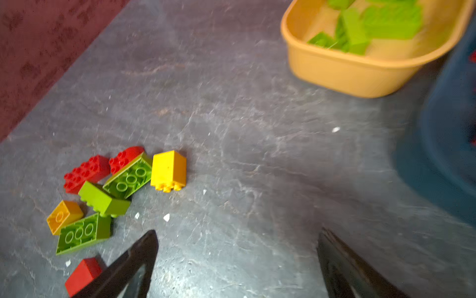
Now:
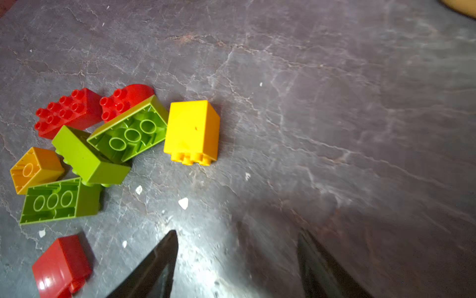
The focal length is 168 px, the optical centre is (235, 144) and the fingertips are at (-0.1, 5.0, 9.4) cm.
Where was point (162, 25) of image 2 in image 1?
[147, 105]
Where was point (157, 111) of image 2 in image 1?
[146, 161]
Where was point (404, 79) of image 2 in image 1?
[283, 119]
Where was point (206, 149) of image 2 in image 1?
[175, 178]
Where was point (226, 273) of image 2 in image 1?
[195, 255]
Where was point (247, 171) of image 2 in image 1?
[204, 188]
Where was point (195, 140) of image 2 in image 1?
[168, 174]
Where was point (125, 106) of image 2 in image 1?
[125, 162]
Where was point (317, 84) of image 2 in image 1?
[240, 129]
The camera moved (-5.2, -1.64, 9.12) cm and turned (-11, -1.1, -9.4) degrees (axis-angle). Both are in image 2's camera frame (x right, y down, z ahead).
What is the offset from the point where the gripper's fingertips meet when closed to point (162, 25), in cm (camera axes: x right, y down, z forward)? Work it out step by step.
In image 1: (147, 105)
Lens distortion: small, but non-square pixels can throw off triangulation
Depth by eye ≈ 20.8 cm
Right of the camera ≈ -9.0 cm
Down from the camera ≈ -13.9 cm
From the fingertips = (right, down, depth) - fingertips = (-9.0, -13.9, 20.8) - (-0.1, 5.0, 9.4) = (-8.9, -18.9, 11.4) cm
Between the fingers? no
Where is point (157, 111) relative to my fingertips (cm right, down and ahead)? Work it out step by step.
In image 1: (146, 161)
Lens distortion: small
Without the rotation = (146, 161) rotated by (11, 1.1, 9.4) degrees = (151, 114)
Parallax in x = 151 - 157 = -6 px, too small to triangulate
Depth by eye ≈ 14.0 cm
Right of the camera = (x - centre x) × depth / focal length = (157 - 235) × 14.0 / 168 = -6.5 cm
Down from the camera = (y - centre y) × depth / focal length = (111 - 144) × 14.0 / 168 = -2.8 cm
From the fingertips = (right, down, depth) - fingertips = (-6.5, -2.8, 14.0) - (-0.1, 5.0, 9.4) = (-6.4, -7.8, 4.6) cm
Between the fingers? no
